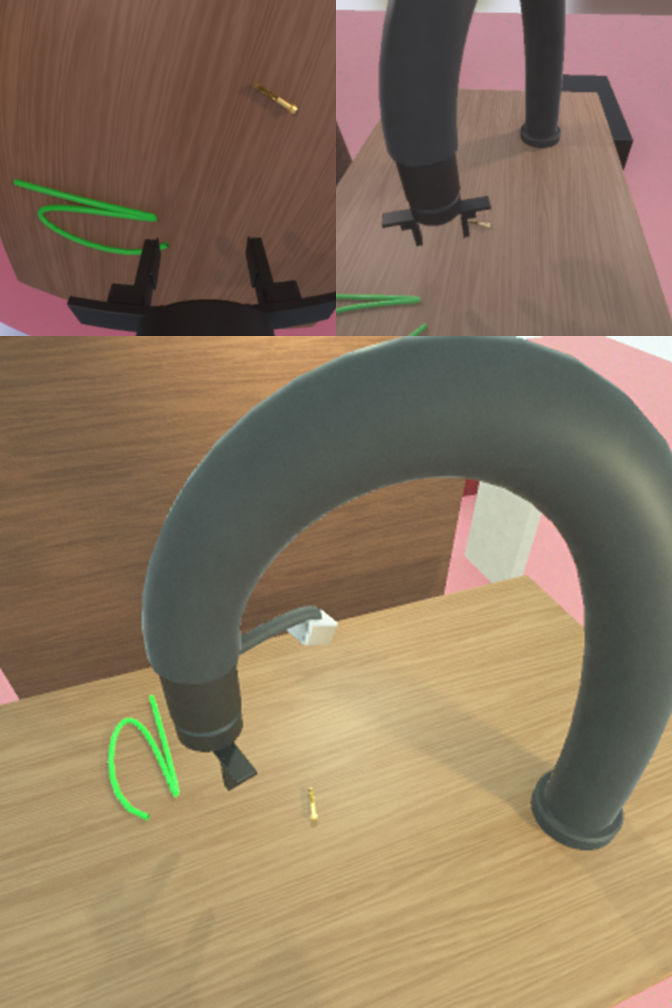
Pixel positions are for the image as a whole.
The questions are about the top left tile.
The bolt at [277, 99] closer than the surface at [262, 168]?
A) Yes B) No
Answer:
A) Yes
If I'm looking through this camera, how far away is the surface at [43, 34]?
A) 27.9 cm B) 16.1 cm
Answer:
B) 16.1 cm
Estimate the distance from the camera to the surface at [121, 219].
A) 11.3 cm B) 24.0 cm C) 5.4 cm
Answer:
B) 24.0 cm
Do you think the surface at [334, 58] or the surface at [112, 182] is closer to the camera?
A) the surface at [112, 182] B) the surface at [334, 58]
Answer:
B) the surface at [334, 58]
